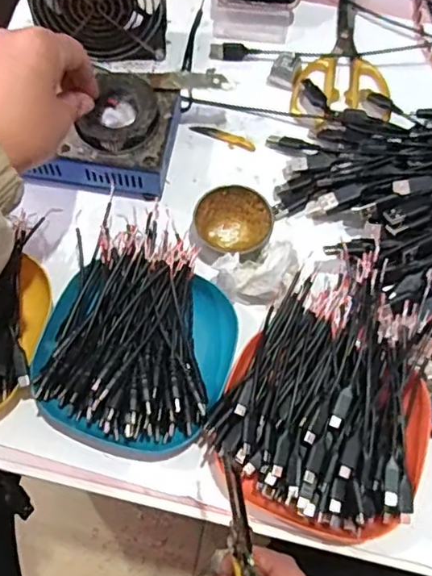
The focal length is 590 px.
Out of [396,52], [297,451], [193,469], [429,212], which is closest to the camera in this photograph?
[297,451]

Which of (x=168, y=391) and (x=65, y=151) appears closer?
(x=168, y=391)

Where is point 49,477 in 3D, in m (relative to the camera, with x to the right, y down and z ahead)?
(-0.122, 0.139, 0.414)

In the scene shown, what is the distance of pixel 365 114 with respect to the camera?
0.530 meters

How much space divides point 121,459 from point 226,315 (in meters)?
0.132

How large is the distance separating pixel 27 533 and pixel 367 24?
801 millimetres

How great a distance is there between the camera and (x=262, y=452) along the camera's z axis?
37.9cm

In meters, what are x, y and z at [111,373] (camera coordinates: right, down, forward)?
(-0.070, 0.057, 0.385)

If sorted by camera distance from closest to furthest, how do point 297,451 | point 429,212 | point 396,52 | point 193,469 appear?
point 297,451 < point 193,469 < point 429,212 < point 396,52

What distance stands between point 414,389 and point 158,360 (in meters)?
0.179

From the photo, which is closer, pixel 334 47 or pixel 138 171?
pixel 138 171

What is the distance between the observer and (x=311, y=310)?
428mm

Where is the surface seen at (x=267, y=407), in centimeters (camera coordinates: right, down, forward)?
(3.4, 8.1, 39.2)

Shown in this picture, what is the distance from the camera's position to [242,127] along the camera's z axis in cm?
54.3

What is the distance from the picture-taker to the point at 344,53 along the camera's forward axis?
0.575 meters

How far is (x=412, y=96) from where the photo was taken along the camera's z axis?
1.814ft

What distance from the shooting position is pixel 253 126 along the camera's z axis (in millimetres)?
543

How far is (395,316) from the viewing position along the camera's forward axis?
0.428 meters

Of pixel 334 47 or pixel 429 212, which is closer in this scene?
pixel 429 212

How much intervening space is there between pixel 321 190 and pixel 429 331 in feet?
0.476

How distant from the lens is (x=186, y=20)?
59.2 cm

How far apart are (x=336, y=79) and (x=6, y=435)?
1.389ft

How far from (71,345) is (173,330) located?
2.87 inches
